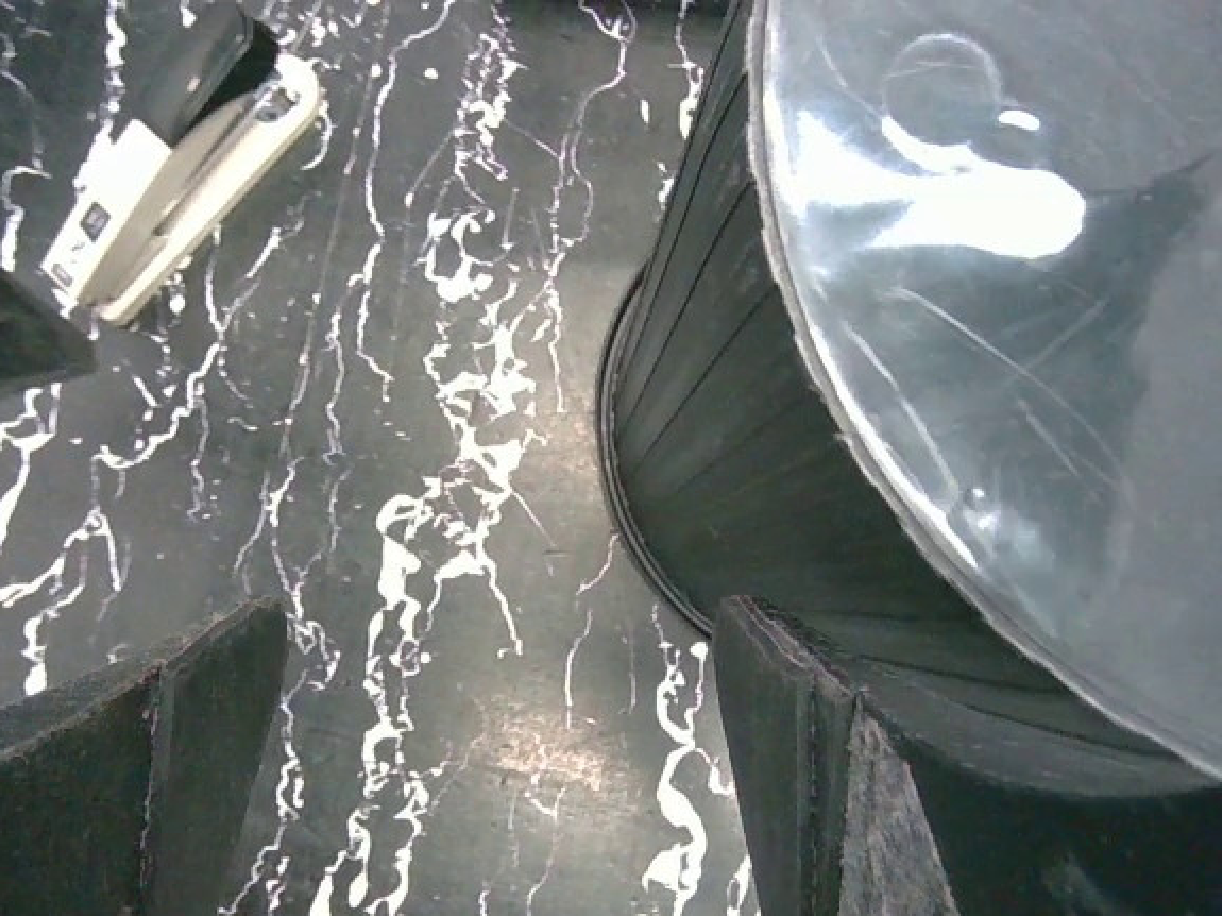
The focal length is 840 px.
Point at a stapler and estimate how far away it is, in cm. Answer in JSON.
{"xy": [228, 105], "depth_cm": 35.7}
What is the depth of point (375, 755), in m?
0.380
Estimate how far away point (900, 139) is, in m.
0.101
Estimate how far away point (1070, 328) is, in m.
0.098
